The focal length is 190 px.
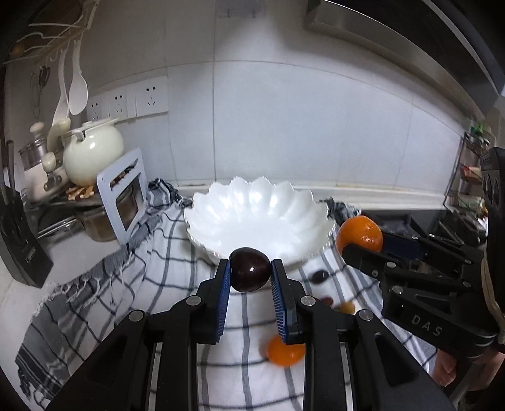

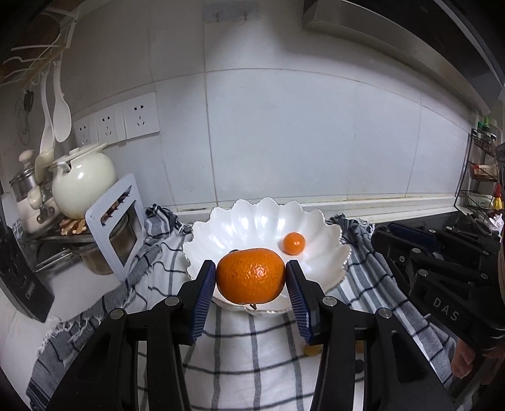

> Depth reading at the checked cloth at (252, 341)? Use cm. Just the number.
23.5
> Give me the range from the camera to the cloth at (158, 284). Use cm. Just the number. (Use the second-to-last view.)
28.9
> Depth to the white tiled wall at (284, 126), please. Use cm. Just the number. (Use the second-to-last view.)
42.9
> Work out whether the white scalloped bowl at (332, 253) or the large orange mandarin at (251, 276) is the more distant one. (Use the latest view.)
white scalloped bowl
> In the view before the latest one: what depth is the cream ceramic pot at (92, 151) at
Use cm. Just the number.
27.3
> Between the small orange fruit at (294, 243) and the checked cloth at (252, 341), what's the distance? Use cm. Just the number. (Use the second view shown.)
19.6
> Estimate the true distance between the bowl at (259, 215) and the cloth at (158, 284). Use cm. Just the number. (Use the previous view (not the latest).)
27.1
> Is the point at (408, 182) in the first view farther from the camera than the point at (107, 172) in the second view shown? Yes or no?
Yes.
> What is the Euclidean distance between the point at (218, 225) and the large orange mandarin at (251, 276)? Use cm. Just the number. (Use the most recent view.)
30.2
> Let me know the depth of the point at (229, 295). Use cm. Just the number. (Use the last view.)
10.7
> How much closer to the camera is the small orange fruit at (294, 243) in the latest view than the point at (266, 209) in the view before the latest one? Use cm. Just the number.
10.6
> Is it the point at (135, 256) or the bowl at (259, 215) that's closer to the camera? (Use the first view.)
point at (135, 256)
